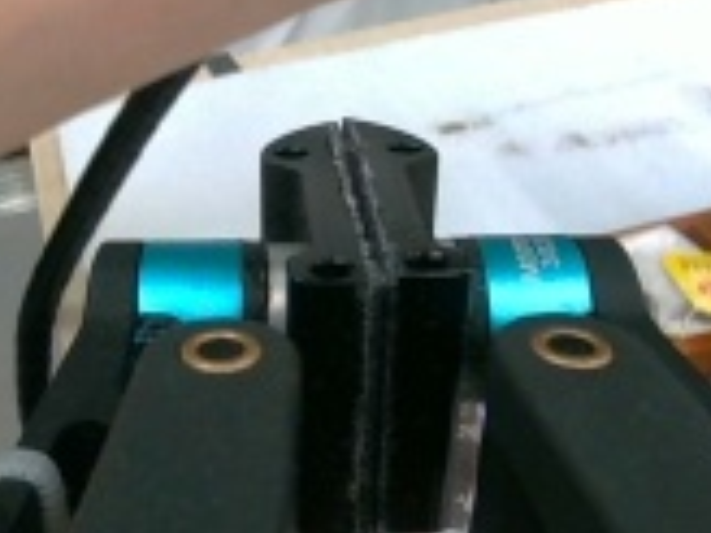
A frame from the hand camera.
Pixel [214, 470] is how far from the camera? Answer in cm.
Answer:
6.4 centimeters
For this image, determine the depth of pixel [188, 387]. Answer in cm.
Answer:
7.3 centimeters
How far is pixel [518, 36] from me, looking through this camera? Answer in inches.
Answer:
26.1 inches
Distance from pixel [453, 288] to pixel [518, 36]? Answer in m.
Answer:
0.600 meters
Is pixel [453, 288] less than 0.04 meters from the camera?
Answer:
no
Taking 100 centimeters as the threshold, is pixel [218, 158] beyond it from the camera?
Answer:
no
